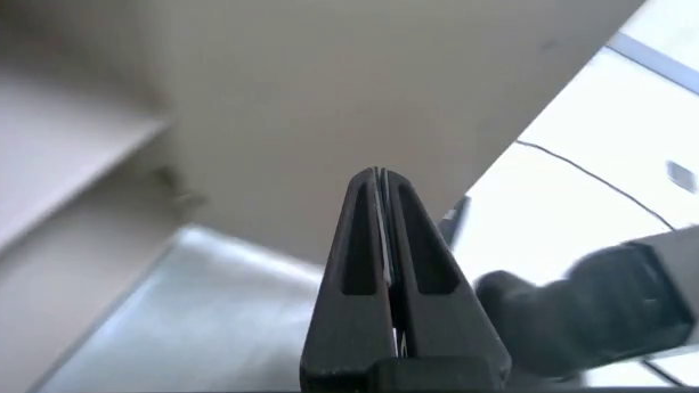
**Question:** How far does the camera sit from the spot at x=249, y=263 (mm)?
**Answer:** 833 millimeters

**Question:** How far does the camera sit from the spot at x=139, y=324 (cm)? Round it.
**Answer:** 70 centimeters

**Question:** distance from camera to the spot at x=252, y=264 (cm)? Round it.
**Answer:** 83 centimeters

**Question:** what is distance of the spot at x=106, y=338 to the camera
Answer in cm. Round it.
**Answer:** 67 centimeters

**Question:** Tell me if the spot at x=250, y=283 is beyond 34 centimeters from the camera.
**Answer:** Yes

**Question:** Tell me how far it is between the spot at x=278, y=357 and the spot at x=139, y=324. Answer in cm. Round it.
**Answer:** 27 centimeters

